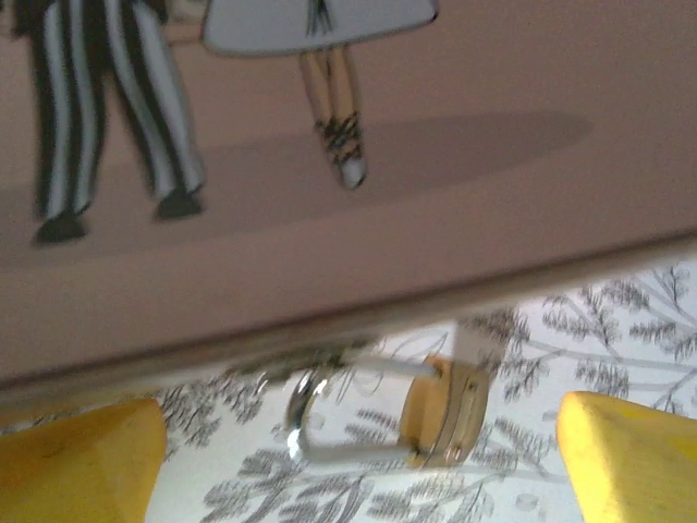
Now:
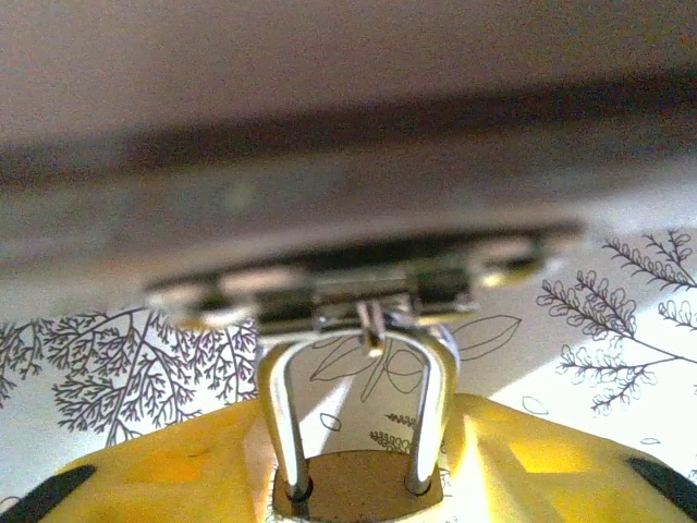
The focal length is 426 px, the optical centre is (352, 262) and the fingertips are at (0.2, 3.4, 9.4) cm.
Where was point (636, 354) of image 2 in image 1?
[532, 352]
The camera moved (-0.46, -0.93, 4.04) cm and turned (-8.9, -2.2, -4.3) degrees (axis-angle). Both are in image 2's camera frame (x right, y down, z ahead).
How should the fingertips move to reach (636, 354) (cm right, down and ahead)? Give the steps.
Match in image 1: (532, 352)
Lens distortion: small
Without the rotation = (532, 352) rotated by (8.9, 2.2, 4.3) degrees = (542, 299)
Parallax in x = 542 - 636 = -94 px
Pixels from centre = 542 - 352 = 190 px
Depth = (focal length · move right - pixels from centre · move ahead) / parallax = (426 · (-0.46) - 190 · 4.04) / (-94) = (-195.96 - 767.6) / (-94) = -963.56 / (-94) = 10.3 cm
Right of the camera ≈ 7.0 cm
Down from the camera ≈ 2.3 cm
Offset = (right, down, depth) - fingertips = (7.0, 2.3, 10.3) - (0.2, 3.4, 9.4) = (6.8, -1.1, 0.9) cm
Is that point where the fingertips would close? no
